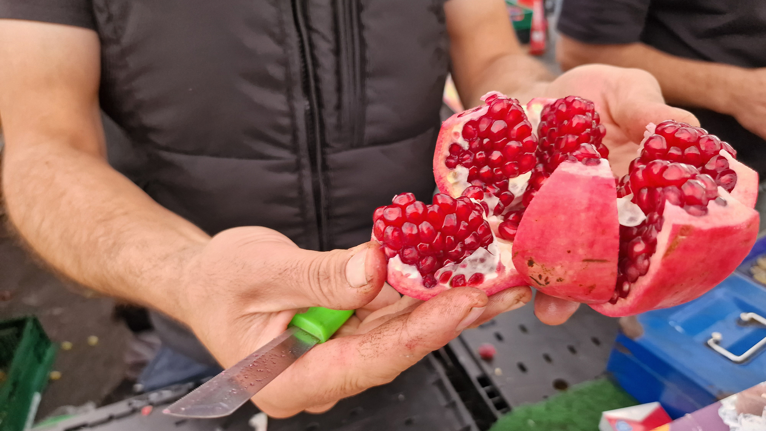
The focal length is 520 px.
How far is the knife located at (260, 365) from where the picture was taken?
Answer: The depth is 245 millimeters.
